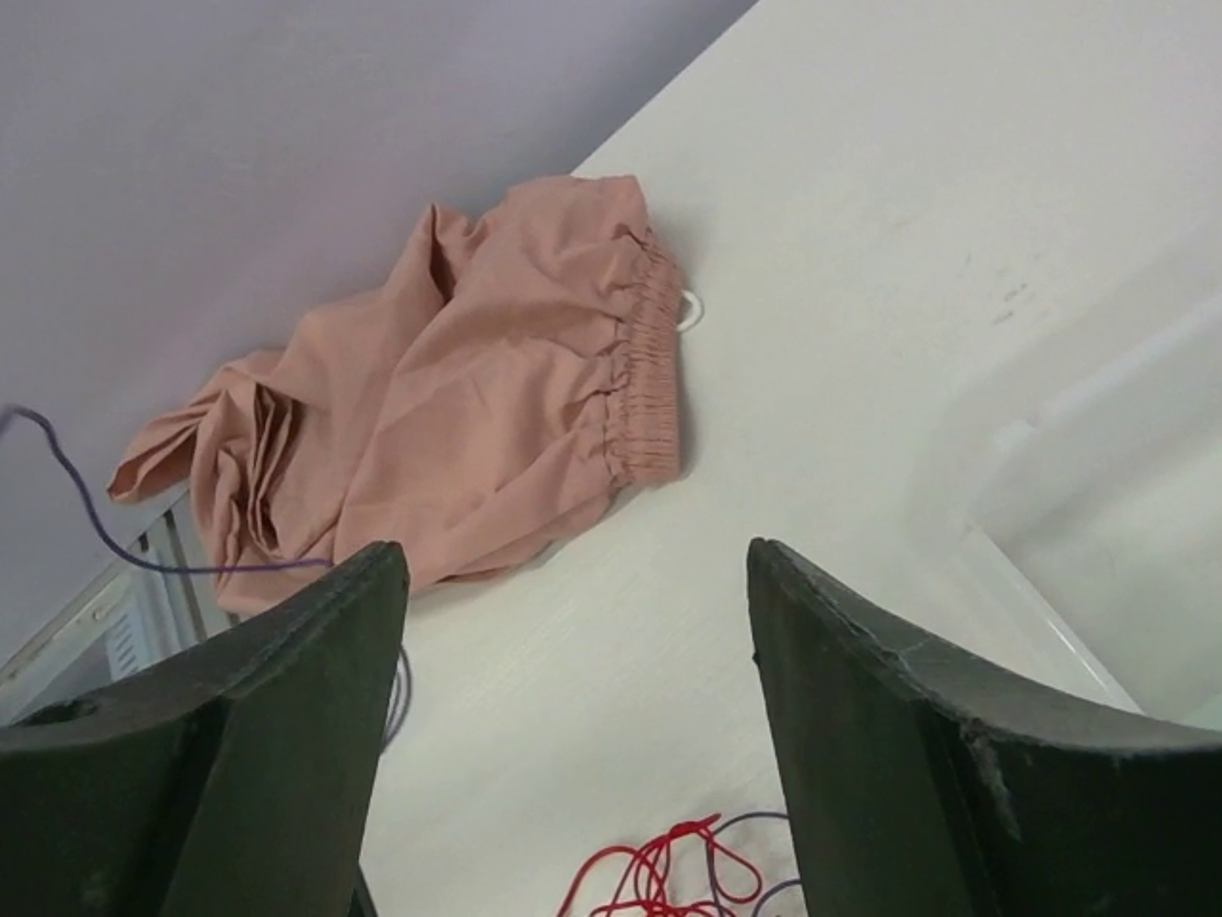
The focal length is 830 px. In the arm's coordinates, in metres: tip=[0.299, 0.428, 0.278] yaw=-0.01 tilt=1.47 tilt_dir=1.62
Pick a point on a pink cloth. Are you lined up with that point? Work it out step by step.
Pink cloth: at (445, 428)
Where the gripper would land if lowered vertically: (853, 799)
Offset right in the image ≈ -0.192 m
Offset up in the image ≈ 0.215 m
Image right, in the arm's axes = (cos(yaw), sin(yaw)) = (cos(-0.01), sin(-0.01)) = (1.000, -0.010)
Image up, in the arm's axes = (-sin(yaw), cos(yaw)) = (0.010, 1.000)
Move = offset right * image right + offset up * image up = -0.192 * (1.000, -0.010) + 0.215 * (0.010, 1.000) = (-0.190, 0.217) m
Goal = tip + move = (0.299, 0.428) + (-0.190, 0.217) = (0.109, 0.645) m
Length of the move = sqrt((-0.190)^2 + 0.217^2) = 0.288 m
Lined up (within 0.02 m)? 0.288 >= 0.02, so no
